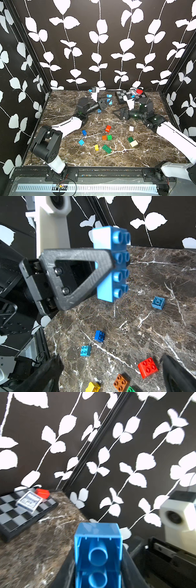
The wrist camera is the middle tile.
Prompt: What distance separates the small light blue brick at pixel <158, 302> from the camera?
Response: Approximately 37.4 cm.

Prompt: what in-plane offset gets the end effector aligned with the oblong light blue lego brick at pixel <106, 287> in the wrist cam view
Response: Left: 0.5 cm, up: 4.6 cm.

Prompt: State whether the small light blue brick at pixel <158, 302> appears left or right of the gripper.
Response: Right.

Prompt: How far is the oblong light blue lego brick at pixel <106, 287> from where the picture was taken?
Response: Approximately 11.0 cm.

